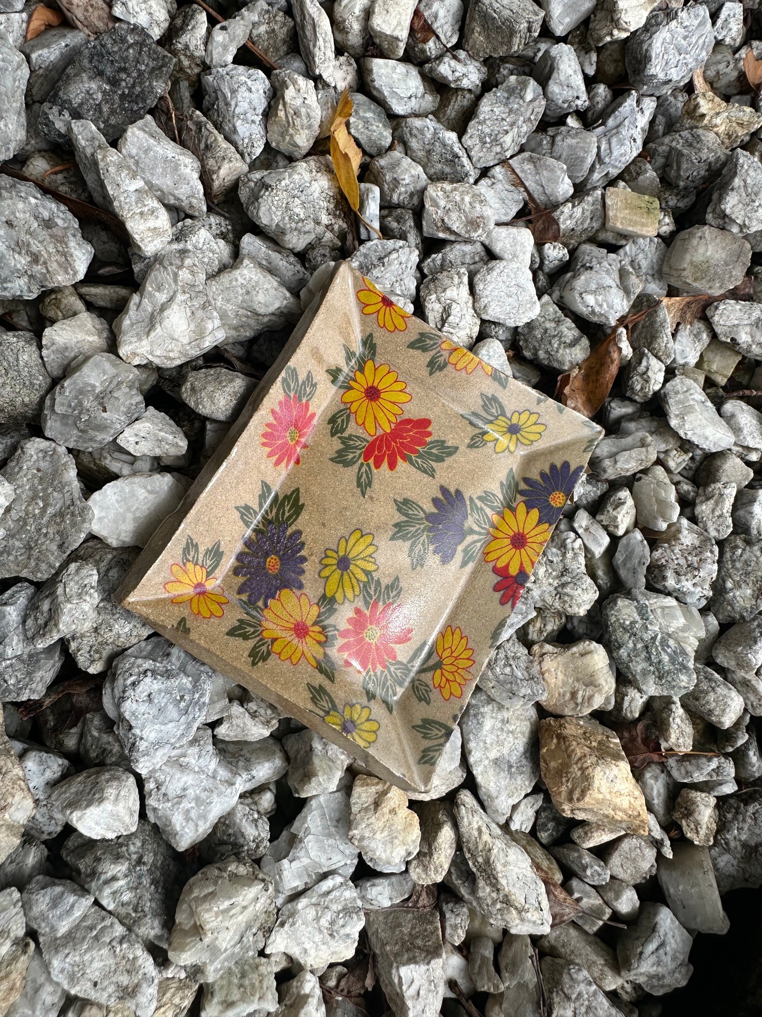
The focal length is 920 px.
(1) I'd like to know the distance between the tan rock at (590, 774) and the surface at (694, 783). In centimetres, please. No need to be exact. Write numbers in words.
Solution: four centimetres
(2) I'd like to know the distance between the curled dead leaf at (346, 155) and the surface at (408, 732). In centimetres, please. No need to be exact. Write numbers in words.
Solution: sixteen centimetres
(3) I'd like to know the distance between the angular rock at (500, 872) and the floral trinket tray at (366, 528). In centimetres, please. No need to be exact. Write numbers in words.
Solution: ten centimetres
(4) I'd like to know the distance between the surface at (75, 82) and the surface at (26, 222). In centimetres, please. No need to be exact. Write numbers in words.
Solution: four centimetres
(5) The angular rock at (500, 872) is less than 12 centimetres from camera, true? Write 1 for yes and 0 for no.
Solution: 0
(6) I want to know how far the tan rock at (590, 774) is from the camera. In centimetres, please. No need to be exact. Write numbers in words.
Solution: twenty-five centimetres
